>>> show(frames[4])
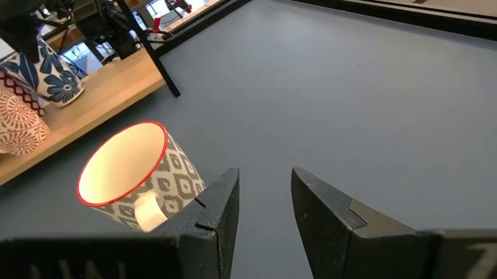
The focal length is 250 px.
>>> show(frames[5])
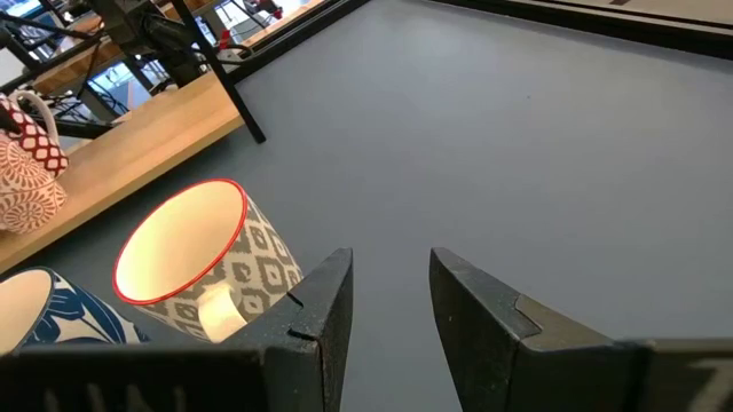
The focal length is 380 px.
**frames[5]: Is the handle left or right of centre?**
left

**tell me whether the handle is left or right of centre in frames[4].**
left

